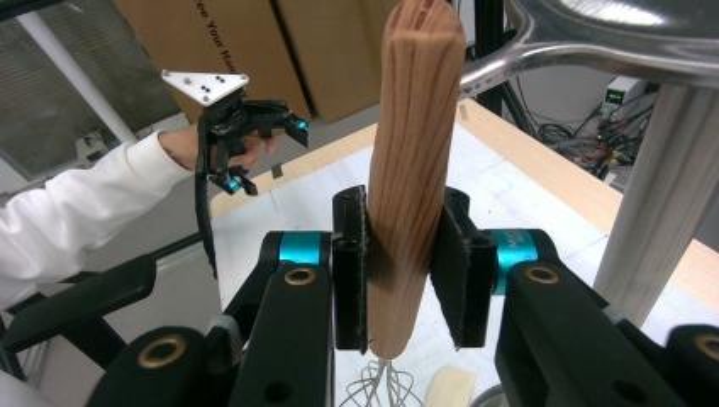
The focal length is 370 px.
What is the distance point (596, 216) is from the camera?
1.631ft

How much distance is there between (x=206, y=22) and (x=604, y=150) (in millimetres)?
1787

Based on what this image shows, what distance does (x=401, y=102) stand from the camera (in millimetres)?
74

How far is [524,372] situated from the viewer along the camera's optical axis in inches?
2.71

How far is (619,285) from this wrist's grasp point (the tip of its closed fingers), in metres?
0.081

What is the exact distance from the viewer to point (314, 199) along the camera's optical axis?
0.658 meters

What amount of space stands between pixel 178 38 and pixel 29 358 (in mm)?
1448

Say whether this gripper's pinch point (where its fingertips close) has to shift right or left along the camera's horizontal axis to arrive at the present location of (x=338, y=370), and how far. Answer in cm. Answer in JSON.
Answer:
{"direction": "left", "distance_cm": 3.4}

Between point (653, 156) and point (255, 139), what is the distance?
1.610 ft

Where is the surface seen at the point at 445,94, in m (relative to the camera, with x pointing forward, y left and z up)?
(0.072, -0.017, 0.021)

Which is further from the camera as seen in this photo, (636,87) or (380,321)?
(636,87)

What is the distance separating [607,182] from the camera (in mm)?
1309

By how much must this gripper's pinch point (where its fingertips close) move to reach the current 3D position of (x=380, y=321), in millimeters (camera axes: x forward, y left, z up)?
(3, 2, -31)

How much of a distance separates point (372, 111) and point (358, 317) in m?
2.089

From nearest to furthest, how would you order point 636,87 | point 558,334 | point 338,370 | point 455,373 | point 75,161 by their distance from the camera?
point 558,334
point 455,373
point 338,370
point 636,87
point 75,161

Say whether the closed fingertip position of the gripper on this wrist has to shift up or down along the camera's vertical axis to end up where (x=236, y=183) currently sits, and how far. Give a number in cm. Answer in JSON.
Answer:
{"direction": "up", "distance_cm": 2.8}

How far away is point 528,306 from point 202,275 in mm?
1591

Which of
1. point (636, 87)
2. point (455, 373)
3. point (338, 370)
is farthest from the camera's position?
point (636, 87)

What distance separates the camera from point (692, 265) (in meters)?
0.419

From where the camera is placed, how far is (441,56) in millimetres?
68

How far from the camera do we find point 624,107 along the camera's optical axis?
1.496 meters

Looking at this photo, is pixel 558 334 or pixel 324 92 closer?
pixel 558 334

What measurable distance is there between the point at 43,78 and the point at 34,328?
223.4 centimetres

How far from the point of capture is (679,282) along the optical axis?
406 mm

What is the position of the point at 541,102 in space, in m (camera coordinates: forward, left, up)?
(1.764, -0.873, 0.480)

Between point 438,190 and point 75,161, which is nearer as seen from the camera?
point 438,190

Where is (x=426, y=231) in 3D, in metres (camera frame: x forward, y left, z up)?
(0.090, -0.016, -0.007)
